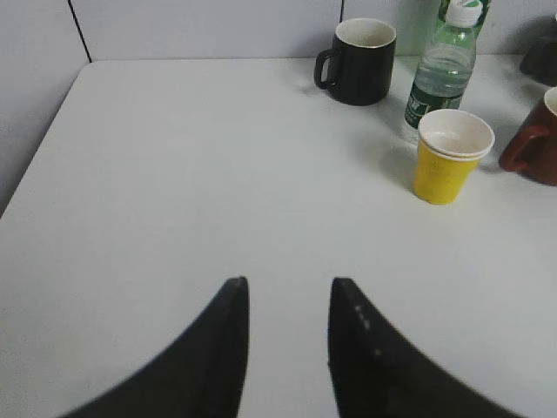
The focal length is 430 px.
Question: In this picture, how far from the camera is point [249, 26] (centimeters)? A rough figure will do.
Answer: 64 centimeters.

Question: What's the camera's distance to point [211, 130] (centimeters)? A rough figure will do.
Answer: 55 centimeters.

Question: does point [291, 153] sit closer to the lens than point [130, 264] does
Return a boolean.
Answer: False

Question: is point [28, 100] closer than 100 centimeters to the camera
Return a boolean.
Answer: True

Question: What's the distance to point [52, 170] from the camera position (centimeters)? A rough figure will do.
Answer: 50 centimeters.

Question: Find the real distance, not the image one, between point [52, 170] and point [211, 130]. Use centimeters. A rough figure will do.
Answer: 19 centimeters.

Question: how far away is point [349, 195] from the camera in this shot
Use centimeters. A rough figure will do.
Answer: 47 centimeters.

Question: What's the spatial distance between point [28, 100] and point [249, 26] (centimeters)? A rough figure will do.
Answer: 32 centimeters.

